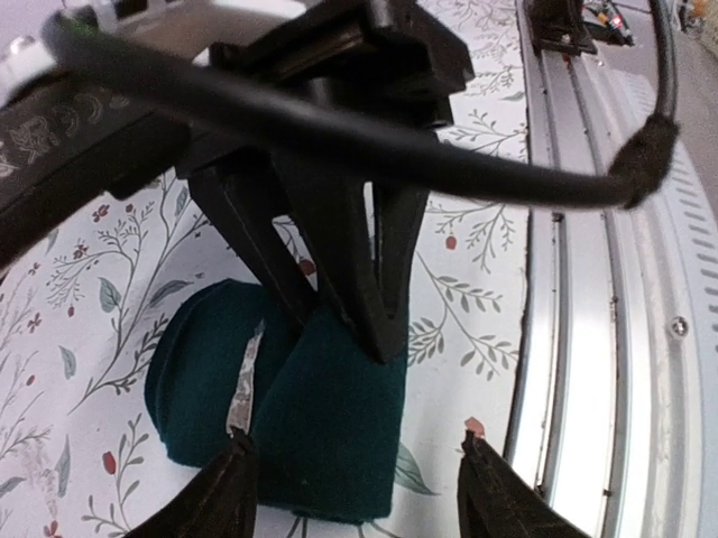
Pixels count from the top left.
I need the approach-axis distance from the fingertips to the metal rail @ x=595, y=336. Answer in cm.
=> 5.2 centimetres.
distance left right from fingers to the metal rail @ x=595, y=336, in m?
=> Right 0.102 metres.
